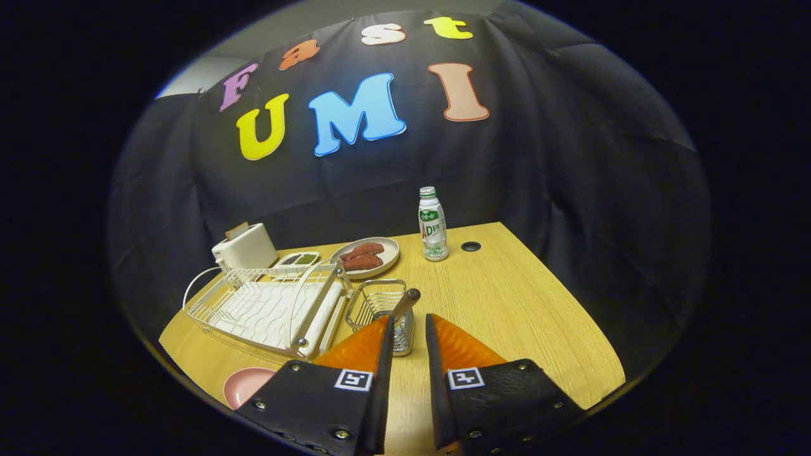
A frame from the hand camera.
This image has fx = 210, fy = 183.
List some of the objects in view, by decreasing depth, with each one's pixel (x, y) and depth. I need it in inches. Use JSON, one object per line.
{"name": "white plate", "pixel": [390, 254], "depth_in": 22.4}
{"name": "colorful foam letter", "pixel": [372, 99], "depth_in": 20.9}
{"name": "white toaster", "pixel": [253, 248], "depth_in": 20.8}
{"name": "reddish brown sweet potato", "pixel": [367, 261], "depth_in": 20.7}
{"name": "white green bottle", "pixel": [431, 219], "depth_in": 18.1}
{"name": "white dish rack", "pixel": [266, 304], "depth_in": 15.1}
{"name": "dark handled utensil", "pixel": [411, 296], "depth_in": 6.3}

